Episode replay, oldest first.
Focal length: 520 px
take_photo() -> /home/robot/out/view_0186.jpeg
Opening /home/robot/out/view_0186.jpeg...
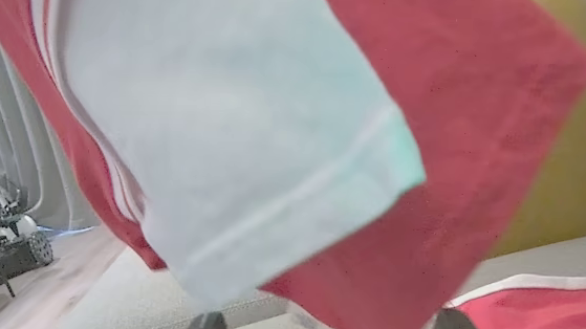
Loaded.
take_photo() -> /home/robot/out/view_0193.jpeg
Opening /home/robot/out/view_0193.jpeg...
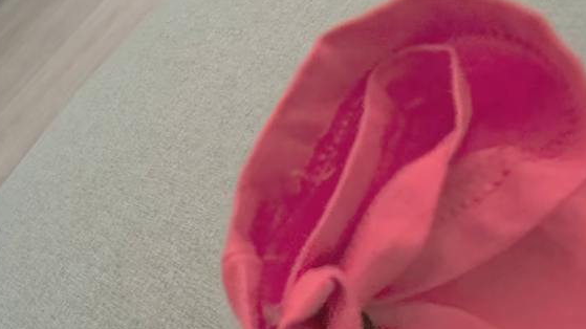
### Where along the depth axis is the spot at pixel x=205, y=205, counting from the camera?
12.0 in

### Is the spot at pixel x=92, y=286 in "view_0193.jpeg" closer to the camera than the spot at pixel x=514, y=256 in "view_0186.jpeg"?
yes

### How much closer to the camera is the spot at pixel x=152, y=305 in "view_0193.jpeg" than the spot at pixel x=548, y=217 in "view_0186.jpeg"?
15.9 in

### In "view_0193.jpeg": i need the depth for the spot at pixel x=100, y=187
14.3 in

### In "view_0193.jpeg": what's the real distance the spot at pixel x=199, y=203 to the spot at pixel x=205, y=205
0.2 in

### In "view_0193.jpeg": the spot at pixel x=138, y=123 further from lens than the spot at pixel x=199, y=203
yes

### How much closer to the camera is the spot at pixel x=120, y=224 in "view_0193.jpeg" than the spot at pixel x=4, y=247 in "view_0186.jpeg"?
99.7 in

